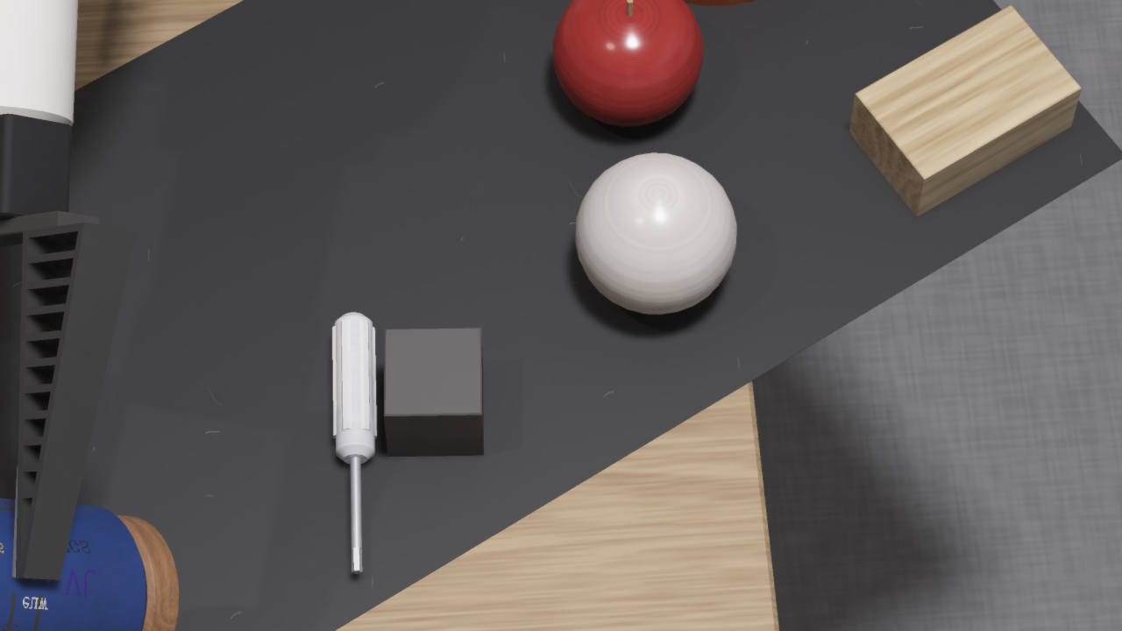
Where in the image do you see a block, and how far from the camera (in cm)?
(963, 109), 138.7 cm

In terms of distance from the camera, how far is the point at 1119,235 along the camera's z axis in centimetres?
211.2

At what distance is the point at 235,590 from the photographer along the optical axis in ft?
4.332

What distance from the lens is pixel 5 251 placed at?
1392mm

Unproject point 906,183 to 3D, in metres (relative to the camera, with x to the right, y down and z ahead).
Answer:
(0.146, -0.056, 1.391)

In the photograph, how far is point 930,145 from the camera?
1.378m

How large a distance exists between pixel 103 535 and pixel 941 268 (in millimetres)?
1013

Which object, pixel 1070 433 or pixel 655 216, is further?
pixel 1070 433

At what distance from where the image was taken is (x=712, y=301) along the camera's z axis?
138.2 cm

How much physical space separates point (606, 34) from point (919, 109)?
13.6 centimetres

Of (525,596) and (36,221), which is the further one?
(525,596)

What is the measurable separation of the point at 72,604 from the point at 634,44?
366 millimetres

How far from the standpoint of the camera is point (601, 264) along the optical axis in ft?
4.388

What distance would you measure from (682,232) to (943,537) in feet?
2.402

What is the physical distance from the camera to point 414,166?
1.412 meters

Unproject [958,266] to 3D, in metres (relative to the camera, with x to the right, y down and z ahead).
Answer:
(0.254, -0.031, 2.101)

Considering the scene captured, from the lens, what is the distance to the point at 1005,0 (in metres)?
2.195
